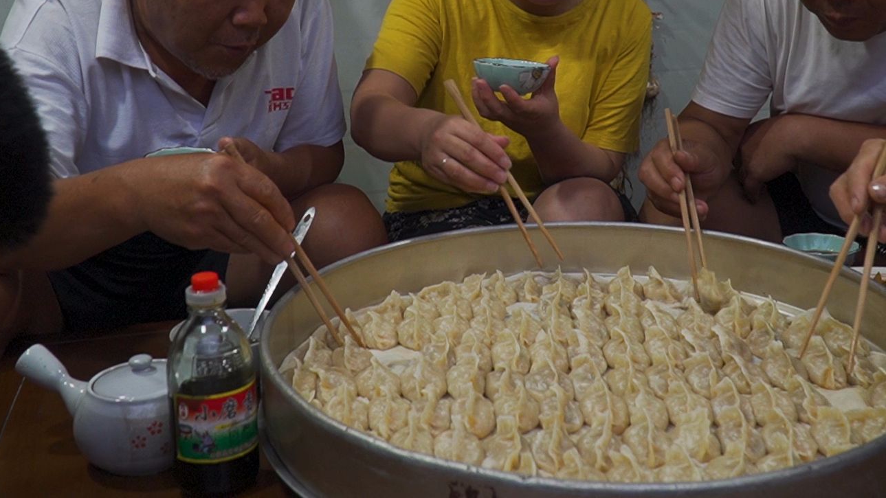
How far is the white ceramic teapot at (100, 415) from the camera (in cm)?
116.9
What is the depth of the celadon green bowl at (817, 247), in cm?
209.2
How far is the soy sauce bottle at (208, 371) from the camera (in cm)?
113.0
